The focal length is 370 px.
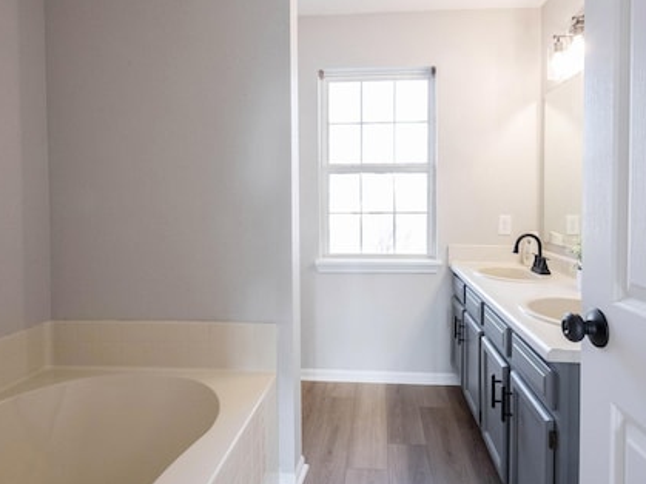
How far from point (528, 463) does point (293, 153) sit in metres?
1.47

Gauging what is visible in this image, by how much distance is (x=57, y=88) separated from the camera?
1.68 m

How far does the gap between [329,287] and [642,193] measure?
2.17 m

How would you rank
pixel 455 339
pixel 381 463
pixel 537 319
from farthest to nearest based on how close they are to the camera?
pixel 455 339 → pixel 381 463 → pixel 537 319

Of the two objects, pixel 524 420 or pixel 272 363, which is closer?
pixel 524 420

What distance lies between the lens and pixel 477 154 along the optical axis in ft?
7.92

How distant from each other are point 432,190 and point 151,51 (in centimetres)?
186

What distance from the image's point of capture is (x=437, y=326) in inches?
101

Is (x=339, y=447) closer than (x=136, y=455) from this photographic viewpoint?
No

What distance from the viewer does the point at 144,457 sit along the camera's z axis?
1.52 meters

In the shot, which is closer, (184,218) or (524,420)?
(524,420)

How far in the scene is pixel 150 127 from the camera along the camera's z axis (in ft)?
5.44

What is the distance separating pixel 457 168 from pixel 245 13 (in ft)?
5.33

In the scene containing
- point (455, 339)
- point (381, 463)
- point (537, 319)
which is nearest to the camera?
point (537, 319)

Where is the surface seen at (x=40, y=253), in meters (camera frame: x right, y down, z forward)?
(-1.22, 0.04, 1.72)

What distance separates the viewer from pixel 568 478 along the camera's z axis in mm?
1069

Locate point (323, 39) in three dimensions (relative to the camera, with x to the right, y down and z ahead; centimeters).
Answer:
(1, -143, 250)

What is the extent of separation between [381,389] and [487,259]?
1.14 meters

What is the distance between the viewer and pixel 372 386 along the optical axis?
8.61 feet

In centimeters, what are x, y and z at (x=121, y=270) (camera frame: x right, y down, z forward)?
(-89, 12, 175)

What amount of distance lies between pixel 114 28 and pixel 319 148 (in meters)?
1.36

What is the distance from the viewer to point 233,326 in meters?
1.69

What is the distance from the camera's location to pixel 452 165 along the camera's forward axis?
2.45 meters
